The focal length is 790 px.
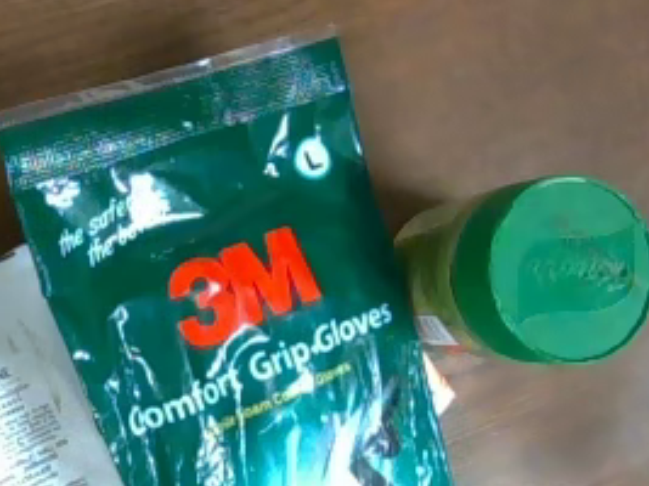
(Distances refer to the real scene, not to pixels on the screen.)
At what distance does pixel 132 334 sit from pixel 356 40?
0.184m

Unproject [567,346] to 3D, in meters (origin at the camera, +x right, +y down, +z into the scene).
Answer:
(0.081, 0.036, 0.290)

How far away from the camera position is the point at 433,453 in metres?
0.325

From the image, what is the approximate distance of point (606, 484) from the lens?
390 mm

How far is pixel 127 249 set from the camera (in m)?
0.254

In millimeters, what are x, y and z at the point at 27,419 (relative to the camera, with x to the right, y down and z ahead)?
(-108, 64, 271)

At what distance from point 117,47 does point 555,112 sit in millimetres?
206

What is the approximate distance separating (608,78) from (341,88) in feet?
0.534

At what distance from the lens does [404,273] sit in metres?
0.332

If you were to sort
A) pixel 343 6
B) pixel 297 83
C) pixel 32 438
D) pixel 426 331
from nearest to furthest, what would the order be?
pixel 32 438
pixel 297 83
pixel 426 331
pixel 343 6

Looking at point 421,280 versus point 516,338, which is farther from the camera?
point 421,280

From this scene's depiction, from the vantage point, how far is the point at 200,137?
0.902ft

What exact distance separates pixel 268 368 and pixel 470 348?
80mm

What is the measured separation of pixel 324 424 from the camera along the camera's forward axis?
29.0 cm

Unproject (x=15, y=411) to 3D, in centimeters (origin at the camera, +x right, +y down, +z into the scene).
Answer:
(-11.2, 6.1, 27.0)

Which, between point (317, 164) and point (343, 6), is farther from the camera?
point (343, 6)

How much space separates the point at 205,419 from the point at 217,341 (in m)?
0.027

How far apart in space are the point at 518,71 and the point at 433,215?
99 millimetres

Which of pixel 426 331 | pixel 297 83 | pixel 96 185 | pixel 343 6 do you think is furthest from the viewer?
pixel 343 6

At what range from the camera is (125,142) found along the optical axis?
25.6 cm

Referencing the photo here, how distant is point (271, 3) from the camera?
356mm

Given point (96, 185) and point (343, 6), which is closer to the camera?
point (96, 185)

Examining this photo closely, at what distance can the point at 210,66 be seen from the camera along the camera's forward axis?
11.05 inches
